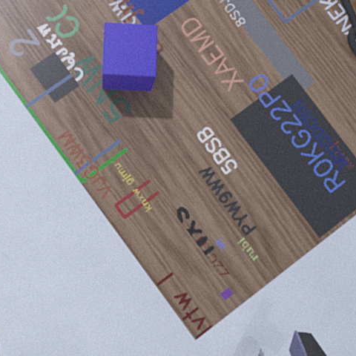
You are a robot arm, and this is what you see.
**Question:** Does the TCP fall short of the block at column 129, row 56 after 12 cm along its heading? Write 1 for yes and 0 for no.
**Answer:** 1

